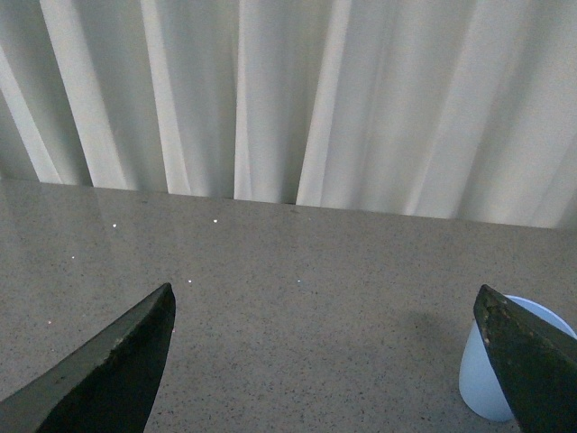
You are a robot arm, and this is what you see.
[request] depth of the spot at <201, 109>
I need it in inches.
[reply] 24.1 in
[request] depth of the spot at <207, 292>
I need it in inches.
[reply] 18.8 in
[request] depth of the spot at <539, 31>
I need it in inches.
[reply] 19.3 in
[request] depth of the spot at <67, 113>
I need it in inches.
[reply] 26.4 in
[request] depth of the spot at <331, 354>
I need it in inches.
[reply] 15.8 in
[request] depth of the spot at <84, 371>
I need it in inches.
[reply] 2.6 in
